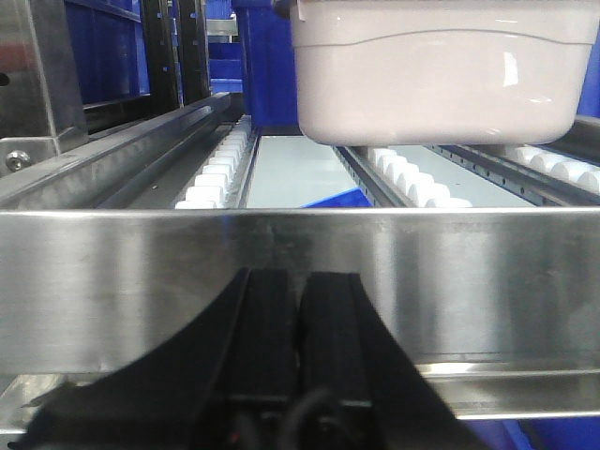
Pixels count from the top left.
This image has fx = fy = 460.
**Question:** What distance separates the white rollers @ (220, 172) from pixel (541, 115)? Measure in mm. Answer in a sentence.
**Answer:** Pixel (541, 115) lies at a distance from the white rollers @ (220, 172) of about 300 mm.

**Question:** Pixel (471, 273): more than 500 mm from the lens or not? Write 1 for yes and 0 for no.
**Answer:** 0

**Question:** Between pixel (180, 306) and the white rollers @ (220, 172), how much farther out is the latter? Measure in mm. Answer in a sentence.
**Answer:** From the camera, the white rollers @ (220, 172) are more distant than pixel (180, 306) by 245 mm.

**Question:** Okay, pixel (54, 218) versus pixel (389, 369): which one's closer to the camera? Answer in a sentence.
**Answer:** Between pixel (54, 218) and pixel (389, 369), the one that comes first in depth is pixel (389, 369).

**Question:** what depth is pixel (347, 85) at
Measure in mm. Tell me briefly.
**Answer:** Pixel (347, 85) sits 423 mm from the camera.

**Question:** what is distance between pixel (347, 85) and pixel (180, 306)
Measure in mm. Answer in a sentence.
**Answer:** The actual distance between pixel (347, 85) and pixel (180, 306) is close to 292 mm.

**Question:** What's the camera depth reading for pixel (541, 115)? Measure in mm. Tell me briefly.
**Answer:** The distance between the lens and pixel (541, 115) is 426 mm.

